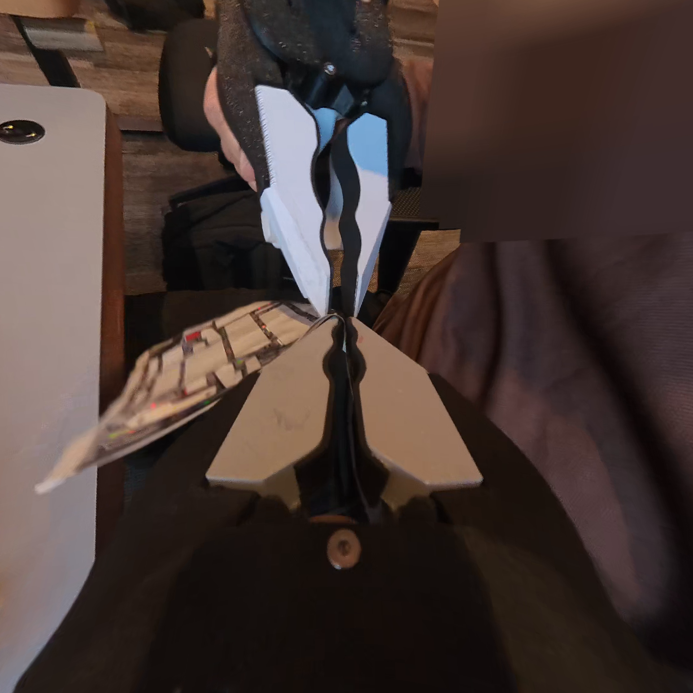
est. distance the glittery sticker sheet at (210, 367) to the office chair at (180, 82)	913 mm
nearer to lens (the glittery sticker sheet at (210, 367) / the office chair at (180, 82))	the glittery sticker sheet
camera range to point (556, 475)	146 mm
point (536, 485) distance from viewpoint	64 mm
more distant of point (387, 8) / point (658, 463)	point (387, 8)
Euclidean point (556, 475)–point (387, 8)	3611 mm
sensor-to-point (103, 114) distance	285 mm
